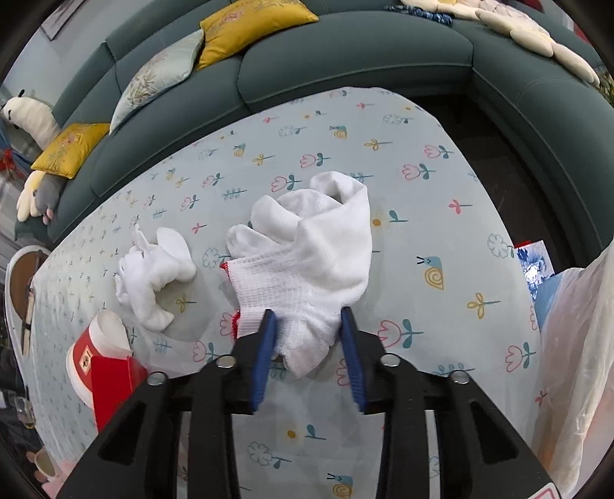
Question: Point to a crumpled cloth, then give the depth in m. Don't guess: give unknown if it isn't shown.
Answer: (153,277), 0.128 m

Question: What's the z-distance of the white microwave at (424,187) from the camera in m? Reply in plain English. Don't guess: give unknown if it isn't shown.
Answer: unknown

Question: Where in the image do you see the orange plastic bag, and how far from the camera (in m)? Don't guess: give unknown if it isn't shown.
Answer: unknown

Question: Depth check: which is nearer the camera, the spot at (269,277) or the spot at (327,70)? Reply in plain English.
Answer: Looking at the spot at (269,277) and the spot at (327,70), the camera sits closer to the spot at (269,277).

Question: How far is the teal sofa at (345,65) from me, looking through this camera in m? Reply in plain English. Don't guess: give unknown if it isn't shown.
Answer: Seen from the camera, the teal sofa at (345,65) lies at a depth of 0.439 m.

